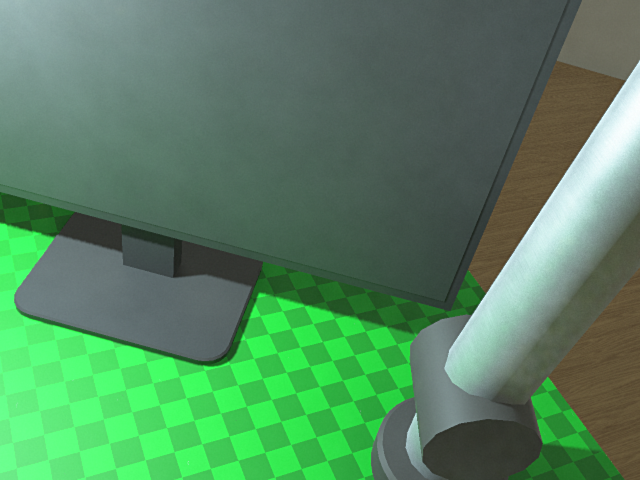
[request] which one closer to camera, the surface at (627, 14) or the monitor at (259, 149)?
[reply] The monitor at (259, 149).
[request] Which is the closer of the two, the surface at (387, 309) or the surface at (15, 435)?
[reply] The surface at (15, 435).
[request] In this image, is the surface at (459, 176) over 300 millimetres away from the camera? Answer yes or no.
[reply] Yes.
